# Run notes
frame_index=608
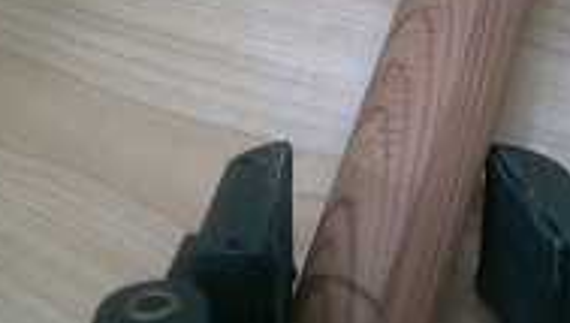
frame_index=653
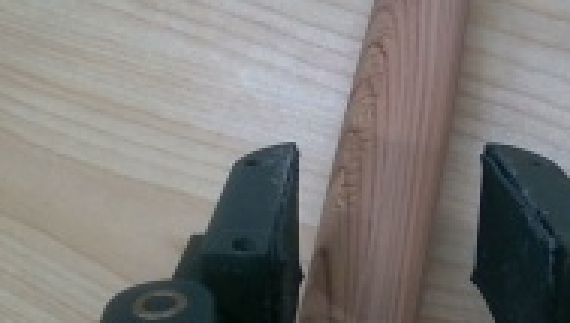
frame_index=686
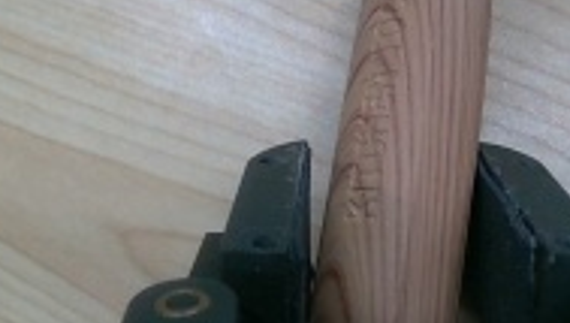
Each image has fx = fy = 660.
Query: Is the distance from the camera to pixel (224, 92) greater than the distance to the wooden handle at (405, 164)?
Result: yes
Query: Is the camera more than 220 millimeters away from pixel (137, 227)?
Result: no
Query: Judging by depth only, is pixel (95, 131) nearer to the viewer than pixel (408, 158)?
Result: no
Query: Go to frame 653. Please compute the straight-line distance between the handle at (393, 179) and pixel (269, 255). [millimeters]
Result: 51 millimeters
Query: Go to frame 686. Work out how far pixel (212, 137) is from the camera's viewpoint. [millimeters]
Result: I'd say 125 millimeters.
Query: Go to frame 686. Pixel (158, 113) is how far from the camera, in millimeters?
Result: It's roughly 128 millimeters from the lens.
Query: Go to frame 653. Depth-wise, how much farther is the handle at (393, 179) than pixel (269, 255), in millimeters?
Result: Close to 45 millimeters.
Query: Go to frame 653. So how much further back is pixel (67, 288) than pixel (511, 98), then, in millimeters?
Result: 32 millimeters more distance.
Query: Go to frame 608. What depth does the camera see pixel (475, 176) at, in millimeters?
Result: Its depth is about 87 millimeters.
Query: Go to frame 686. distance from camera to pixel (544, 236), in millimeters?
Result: Estimated at 69 millimeters.
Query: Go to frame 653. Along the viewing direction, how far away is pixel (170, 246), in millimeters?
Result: Roughly 155 millimeters from the viewpoint.
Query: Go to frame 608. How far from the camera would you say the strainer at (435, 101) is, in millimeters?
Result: The strainer at (435, 101) sits about 86 millimeters away.
